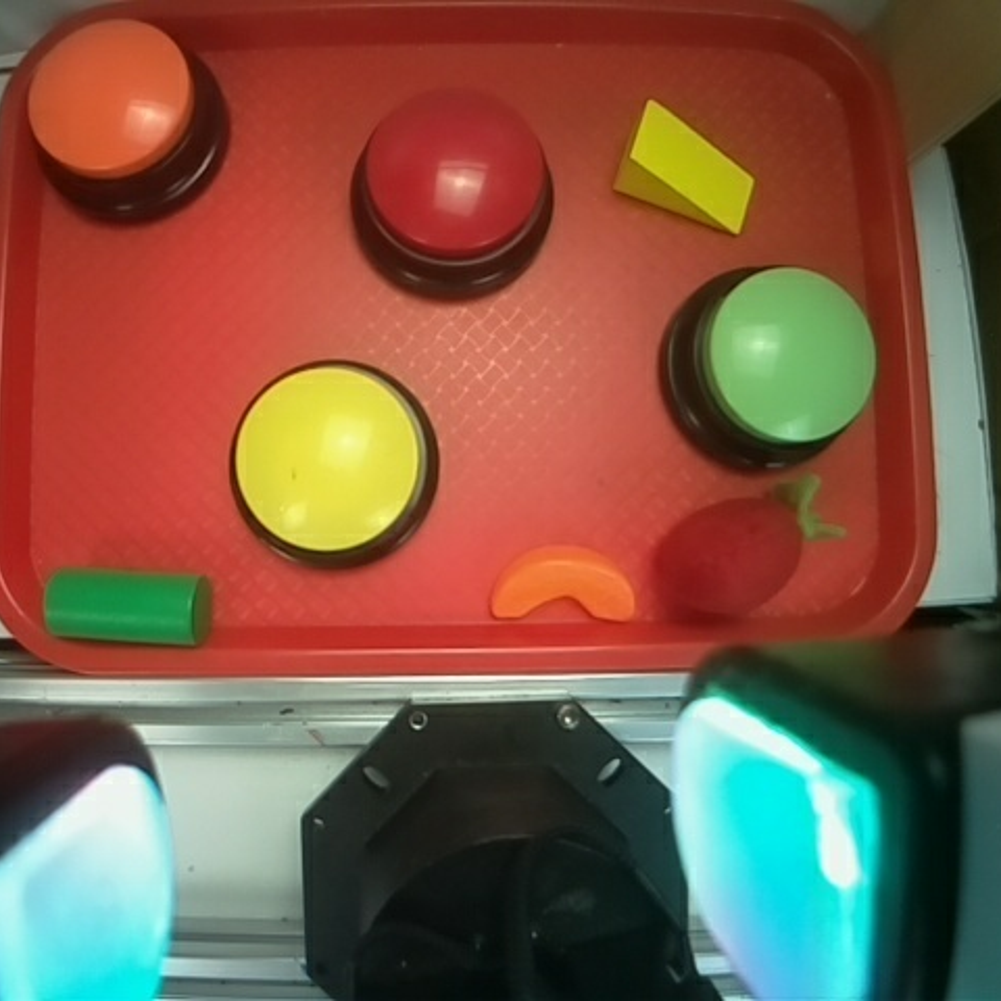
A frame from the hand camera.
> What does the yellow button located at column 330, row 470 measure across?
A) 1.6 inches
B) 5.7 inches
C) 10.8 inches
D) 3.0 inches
D)
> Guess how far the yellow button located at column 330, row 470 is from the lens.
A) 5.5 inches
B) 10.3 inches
B)
